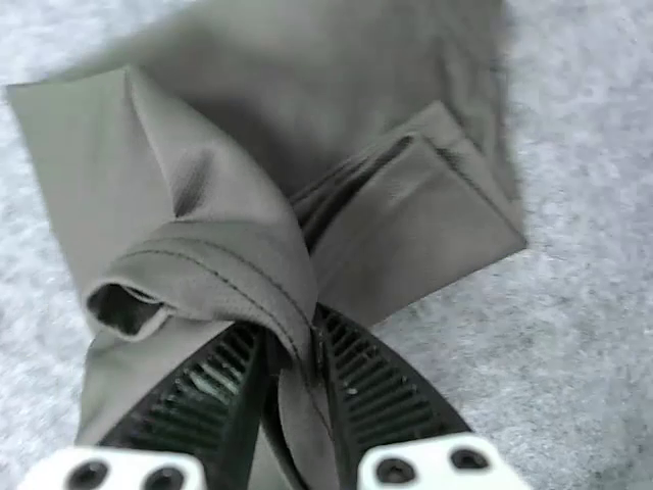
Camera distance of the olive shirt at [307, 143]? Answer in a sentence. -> The olive shirt at [307, 143] has a depth from the camera of 200 millimeters.
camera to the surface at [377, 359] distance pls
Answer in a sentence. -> The camera is separated from the surface at [377, 359] by 105 millimeters.
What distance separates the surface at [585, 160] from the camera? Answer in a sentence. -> The camera sees the surface at [585, 160] at a depth of 208 millimeters.
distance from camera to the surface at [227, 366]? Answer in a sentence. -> The camera sees the surface at [227, 366] at a depth of 103 millimeters.
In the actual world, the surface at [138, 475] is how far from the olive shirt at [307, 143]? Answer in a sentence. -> The 3D distance between the surface at [138, 475] and the olive shirt at [307, 143] comes to 153 millimeters.
